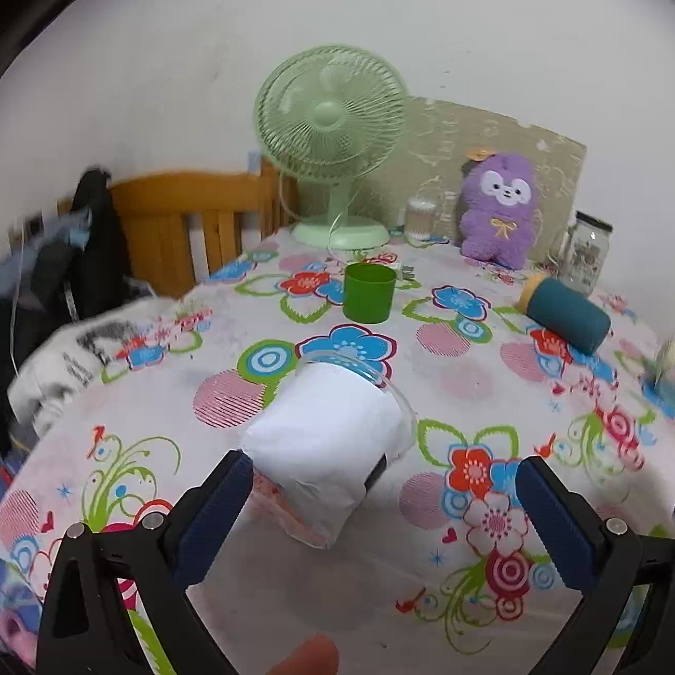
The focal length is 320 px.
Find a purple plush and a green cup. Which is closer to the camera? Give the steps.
Purple plush: pixel (498, 190), depth: about 45.8 cm
Green cup: pixel (360, 303), depth: about 29.9 cm
Depths: 29.9 < 45.8
Closer: green cup
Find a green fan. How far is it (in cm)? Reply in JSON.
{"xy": [331, 108], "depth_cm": 30.6}
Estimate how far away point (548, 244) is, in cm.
56.6
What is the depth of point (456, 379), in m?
0.259
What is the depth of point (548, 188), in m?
0.499
